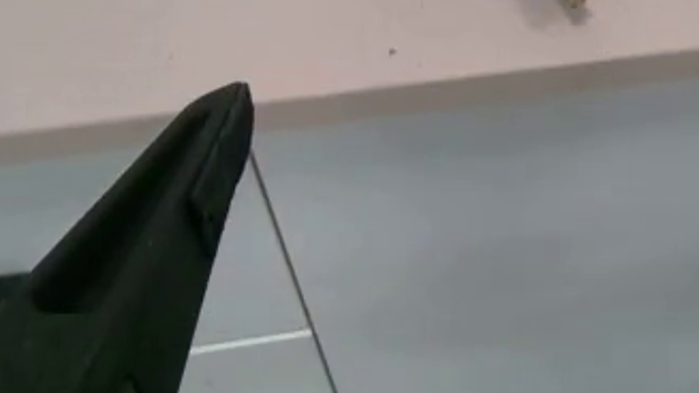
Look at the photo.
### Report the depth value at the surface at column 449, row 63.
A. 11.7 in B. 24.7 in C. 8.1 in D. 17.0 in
A. 11.7 in

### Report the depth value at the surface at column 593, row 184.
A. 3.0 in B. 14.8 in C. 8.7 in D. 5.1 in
B. 14.8 in

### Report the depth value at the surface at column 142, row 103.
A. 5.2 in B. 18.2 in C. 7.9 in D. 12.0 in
D. 12.0 in

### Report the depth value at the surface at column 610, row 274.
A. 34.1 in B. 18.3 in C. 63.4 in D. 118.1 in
B. 18.3 in

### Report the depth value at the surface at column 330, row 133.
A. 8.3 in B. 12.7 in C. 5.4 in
B. 12.7 in

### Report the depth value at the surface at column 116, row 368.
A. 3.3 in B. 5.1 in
A. 3.3 in

